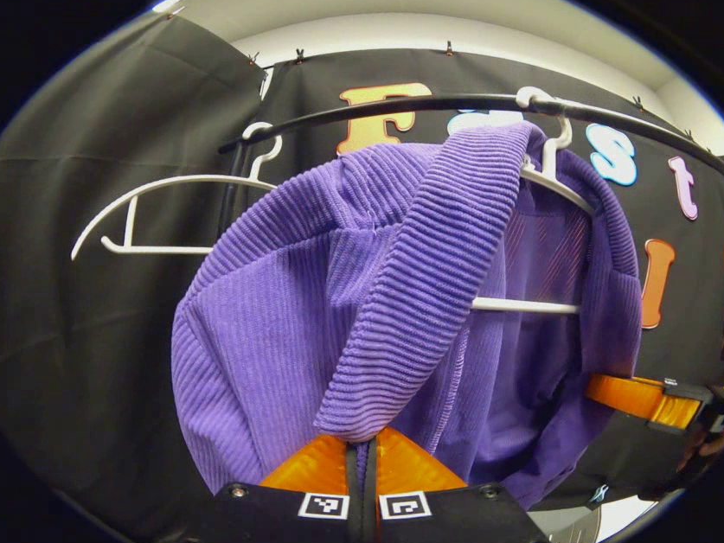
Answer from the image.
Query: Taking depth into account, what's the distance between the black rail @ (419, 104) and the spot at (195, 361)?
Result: 25.5 cm
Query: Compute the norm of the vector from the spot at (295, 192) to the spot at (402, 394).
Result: 10.1 cm
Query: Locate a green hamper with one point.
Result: I can't find the green hamper in this picture.
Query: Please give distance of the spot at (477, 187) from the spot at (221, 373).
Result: 13.8 cm
